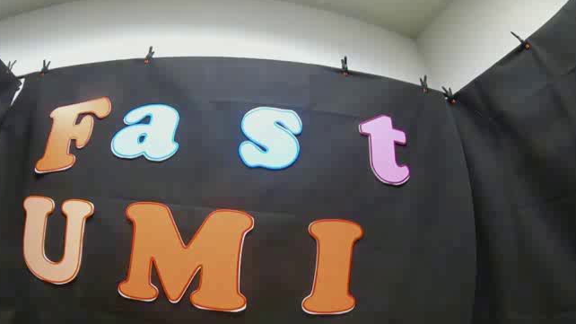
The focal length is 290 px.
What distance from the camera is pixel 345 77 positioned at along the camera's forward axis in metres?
1.237

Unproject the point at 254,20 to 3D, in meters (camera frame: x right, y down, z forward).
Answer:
(-0.191, -1.138, 1.810)

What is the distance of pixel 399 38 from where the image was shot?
209.5cm

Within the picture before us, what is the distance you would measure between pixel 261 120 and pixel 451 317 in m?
1.066

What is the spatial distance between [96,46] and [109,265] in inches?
63.30

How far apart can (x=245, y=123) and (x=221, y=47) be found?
2.951 feet

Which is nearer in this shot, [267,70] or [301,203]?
[301,203]

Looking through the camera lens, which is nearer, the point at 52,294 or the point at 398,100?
the point at 52,294

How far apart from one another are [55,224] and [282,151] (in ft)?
2.798

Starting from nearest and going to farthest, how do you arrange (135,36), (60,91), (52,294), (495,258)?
1. (52,294)
2. (495,258)
3. (60,91)
4. (135,36)

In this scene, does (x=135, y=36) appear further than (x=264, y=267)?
Yes

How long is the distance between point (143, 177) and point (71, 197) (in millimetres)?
291

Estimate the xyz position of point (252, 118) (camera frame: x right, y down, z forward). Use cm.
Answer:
(-12.2, -17.8, 103.7)

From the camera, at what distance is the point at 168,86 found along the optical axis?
1083mm

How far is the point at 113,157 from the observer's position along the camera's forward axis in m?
0.906

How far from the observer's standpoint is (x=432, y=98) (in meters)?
1.284

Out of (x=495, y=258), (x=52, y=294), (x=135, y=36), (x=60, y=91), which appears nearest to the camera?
(x=52, y=294)

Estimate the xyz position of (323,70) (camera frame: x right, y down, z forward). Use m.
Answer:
(0.161, -0.466, 1.238)

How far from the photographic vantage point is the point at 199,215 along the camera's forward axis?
0.837m

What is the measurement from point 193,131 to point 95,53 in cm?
118.4

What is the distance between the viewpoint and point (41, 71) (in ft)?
3.615

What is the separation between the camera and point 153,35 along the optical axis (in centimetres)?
158.2

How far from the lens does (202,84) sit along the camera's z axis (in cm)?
110.1
